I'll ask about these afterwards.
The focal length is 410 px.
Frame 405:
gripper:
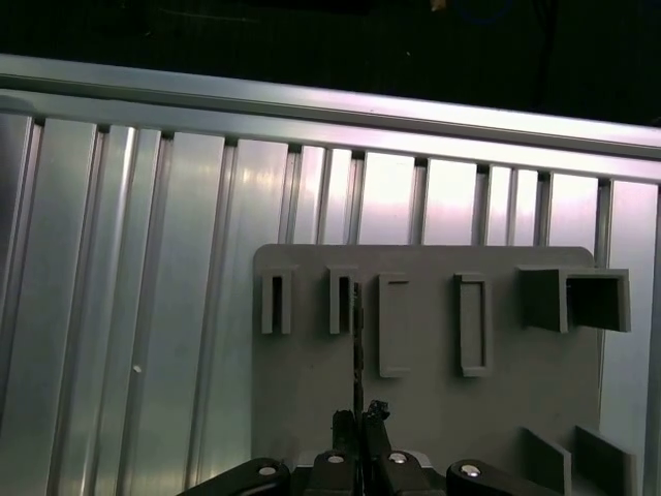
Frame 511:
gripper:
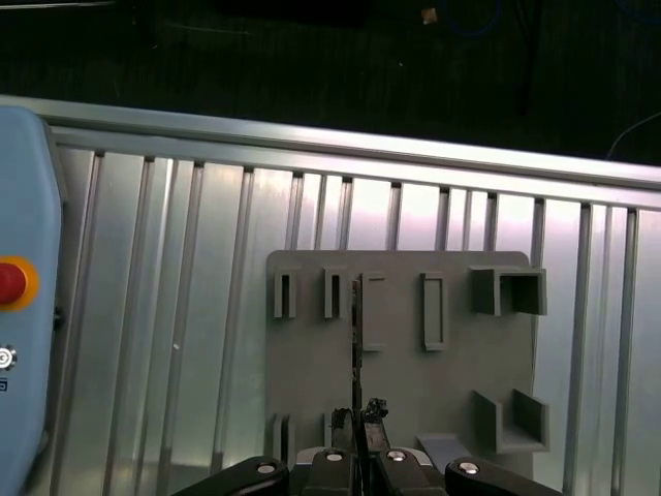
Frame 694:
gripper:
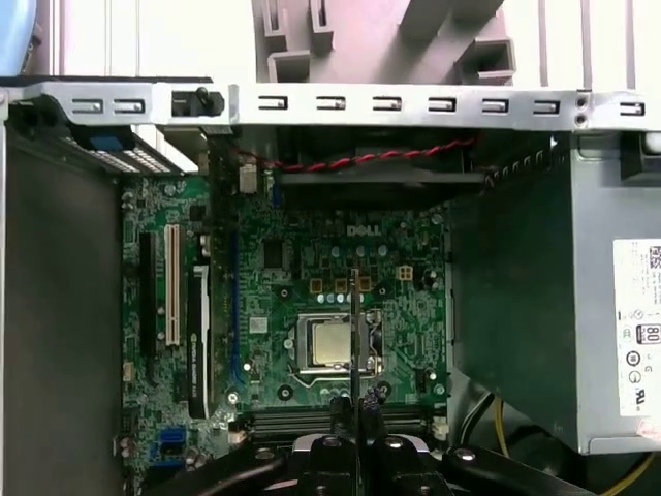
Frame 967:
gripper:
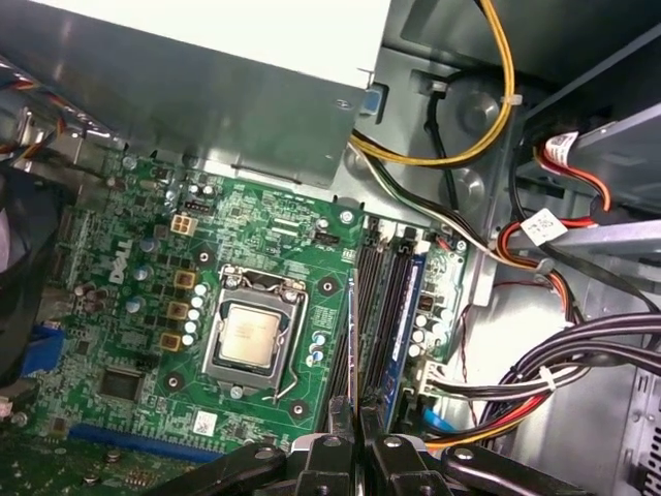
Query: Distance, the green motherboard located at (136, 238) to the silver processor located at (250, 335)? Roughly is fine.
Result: 9 cm
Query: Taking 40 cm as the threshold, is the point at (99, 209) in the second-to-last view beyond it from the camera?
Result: No
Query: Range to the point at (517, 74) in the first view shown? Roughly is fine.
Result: 107 cm
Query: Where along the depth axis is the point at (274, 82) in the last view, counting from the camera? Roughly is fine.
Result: 12 cm
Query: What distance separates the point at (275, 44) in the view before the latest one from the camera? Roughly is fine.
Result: 31 cm
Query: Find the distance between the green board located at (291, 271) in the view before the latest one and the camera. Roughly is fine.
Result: 31 cm
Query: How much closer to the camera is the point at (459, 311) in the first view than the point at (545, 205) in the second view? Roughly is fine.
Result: 10 cm
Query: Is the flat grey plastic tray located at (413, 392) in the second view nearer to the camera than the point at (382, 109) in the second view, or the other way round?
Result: The flat grey plastic tray located at (413, 392) in the second view
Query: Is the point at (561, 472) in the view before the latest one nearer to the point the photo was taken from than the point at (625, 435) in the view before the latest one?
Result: No
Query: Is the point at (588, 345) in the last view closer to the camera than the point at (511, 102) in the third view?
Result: No
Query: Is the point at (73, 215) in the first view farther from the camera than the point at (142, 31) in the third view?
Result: No
